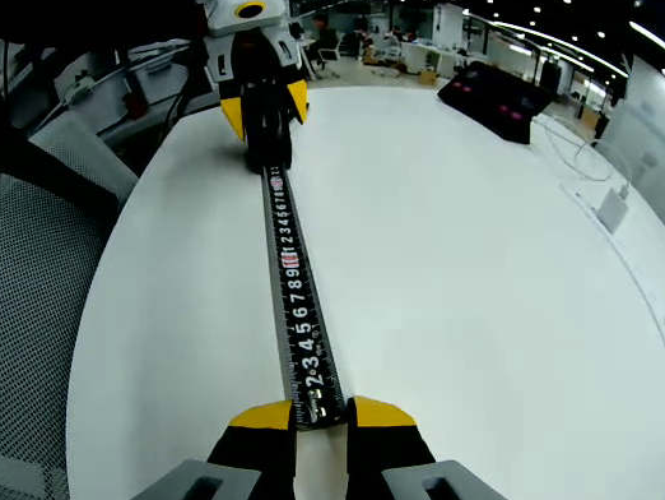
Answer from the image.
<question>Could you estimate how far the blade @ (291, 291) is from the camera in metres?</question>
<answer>about 0.156 m</answer>
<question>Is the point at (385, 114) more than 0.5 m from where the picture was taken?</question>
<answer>nope</answer>
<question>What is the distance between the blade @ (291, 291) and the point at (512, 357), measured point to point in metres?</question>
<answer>about 0.144 m</answer>
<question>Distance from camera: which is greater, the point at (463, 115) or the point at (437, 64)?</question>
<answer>the point at (437, 64)</answer>
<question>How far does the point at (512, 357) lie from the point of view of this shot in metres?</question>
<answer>about 0.129 m</answer>
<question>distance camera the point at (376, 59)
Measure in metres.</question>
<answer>about 3.635 m</answer>
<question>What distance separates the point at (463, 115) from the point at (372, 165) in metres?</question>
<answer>about 0.310 m</answer>
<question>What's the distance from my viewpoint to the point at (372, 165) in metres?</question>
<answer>about 0.269 m</answer>
